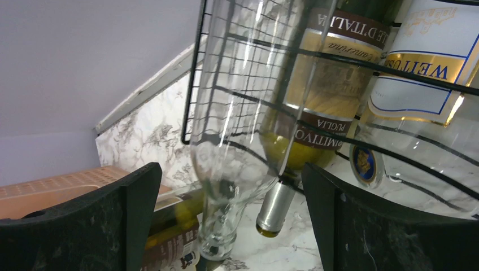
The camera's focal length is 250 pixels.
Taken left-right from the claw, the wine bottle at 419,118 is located 10 cm right.
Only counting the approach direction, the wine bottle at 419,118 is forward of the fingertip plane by 1 cm.
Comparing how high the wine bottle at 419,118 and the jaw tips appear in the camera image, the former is higher.
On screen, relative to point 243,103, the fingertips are lower.
